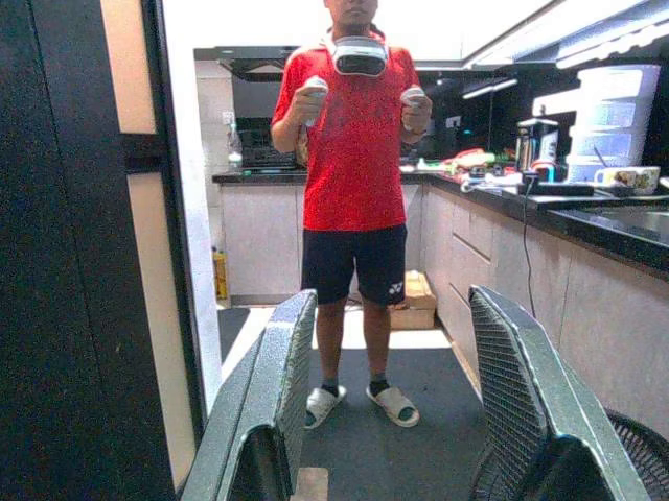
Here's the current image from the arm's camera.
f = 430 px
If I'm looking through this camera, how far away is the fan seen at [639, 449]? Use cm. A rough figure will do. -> 61cm
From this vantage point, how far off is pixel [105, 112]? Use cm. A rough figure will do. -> 35cm
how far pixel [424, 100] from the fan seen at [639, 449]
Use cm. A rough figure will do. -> 90cm
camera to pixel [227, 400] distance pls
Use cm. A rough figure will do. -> 8cm
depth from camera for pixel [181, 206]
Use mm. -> 1051mm
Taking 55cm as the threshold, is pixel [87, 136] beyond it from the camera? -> no
